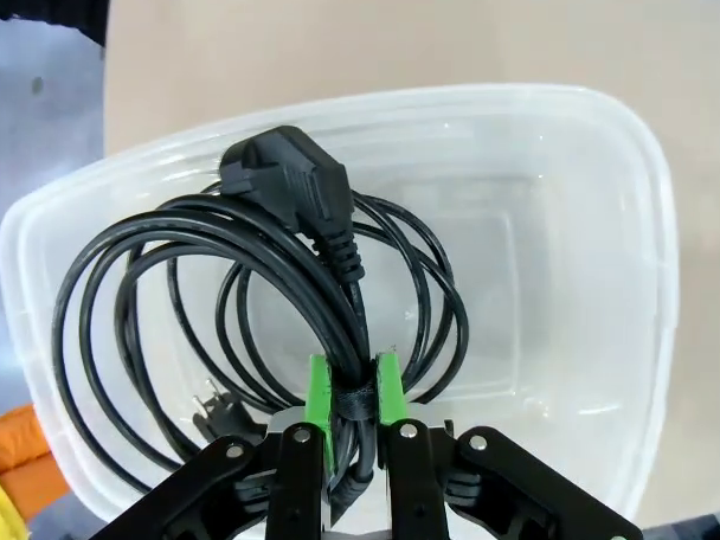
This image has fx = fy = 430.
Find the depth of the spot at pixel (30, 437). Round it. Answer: Somewhere near 90 centimetres.
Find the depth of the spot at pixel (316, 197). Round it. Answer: Somewhere near 13 centimetres.
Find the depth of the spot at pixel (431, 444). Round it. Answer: Somewhere near 11 centimetres.
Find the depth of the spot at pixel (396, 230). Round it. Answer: Somewhere near 23 centimetres.
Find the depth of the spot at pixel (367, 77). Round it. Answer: Somewhere near 25 centimetres.
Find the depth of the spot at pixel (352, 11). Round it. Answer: Somewhere near 24 centimetres.
